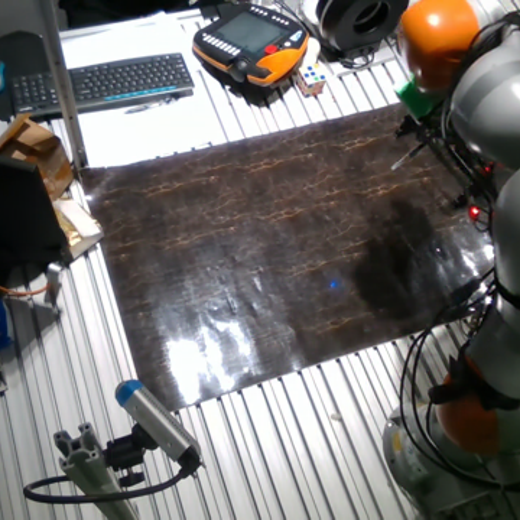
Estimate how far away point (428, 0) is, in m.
0.984
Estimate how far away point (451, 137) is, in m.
1.280
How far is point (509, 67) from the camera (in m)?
0.866
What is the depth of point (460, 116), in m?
0.908
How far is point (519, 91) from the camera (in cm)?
84.2
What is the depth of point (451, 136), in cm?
127.9
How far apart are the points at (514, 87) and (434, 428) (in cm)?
51.2
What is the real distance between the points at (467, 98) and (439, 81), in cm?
16.9
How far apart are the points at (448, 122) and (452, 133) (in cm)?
3.7
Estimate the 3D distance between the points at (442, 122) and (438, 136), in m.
0.096
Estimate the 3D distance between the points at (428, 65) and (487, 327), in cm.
40.3
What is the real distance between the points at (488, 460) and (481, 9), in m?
0.681
